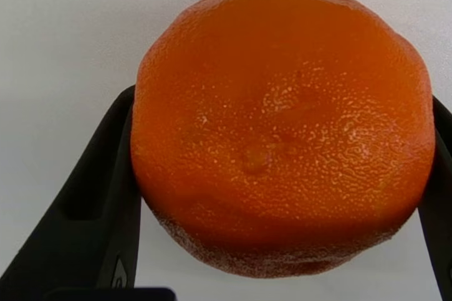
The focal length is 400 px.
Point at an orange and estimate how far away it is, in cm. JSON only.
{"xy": [282, 118], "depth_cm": 7.3}
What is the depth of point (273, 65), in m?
0.075
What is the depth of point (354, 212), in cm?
7.4
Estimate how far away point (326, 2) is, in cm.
8.3
